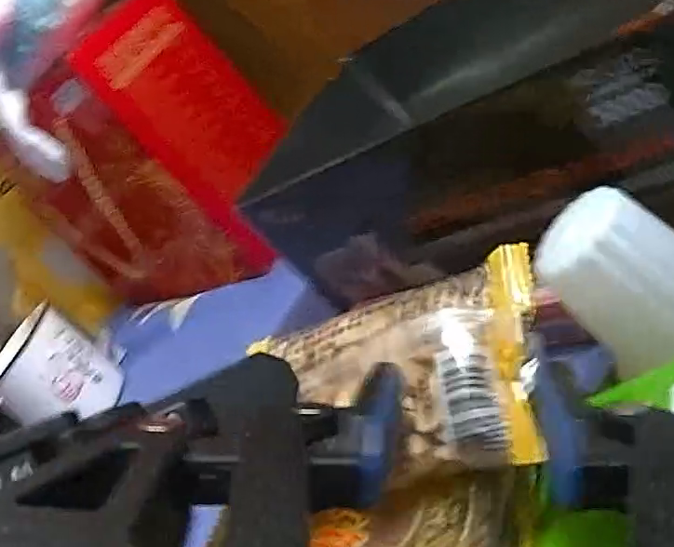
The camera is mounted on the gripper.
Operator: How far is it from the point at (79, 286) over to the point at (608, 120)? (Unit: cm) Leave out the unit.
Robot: 53.2
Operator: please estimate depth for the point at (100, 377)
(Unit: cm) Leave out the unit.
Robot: 50.0
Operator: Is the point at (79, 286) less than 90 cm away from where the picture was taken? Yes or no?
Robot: Yes.
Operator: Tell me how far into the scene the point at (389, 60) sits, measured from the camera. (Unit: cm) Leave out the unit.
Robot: 33.9
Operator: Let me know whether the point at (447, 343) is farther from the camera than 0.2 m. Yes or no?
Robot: No.
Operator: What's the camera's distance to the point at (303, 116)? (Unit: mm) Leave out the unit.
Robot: 326
